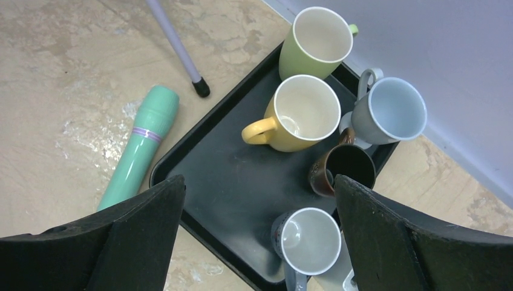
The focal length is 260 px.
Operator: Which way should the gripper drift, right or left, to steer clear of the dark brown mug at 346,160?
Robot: Left.
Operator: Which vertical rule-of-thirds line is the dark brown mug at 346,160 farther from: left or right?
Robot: Left.
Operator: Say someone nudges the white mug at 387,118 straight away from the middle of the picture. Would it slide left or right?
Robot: Right.
